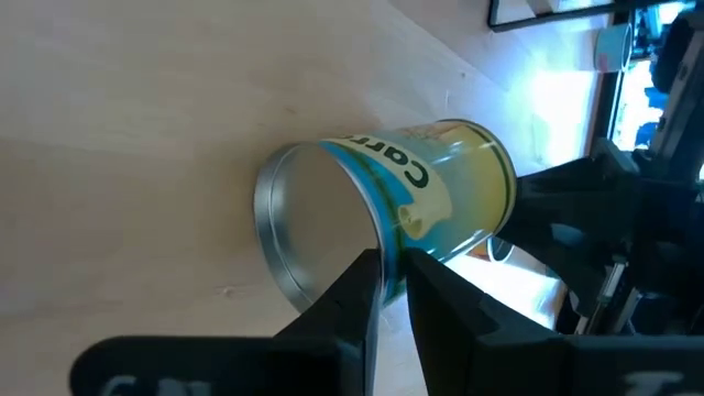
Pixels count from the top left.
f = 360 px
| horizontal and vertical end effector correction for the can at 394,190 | right by 2 millimetres, up by 21 millimetres |
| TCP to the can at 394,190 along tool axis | 8 millimetres |
